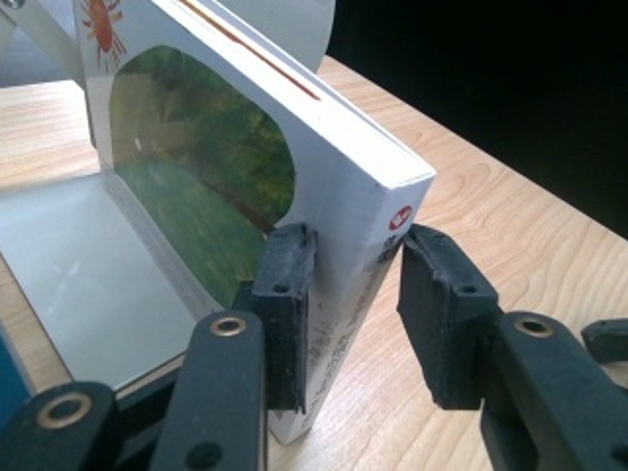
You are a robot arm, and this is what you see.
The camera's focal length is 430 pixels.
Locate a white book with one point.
<346, 165>
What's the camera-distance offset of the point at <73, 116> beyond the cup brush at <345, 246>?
I can't see the cup brush here.
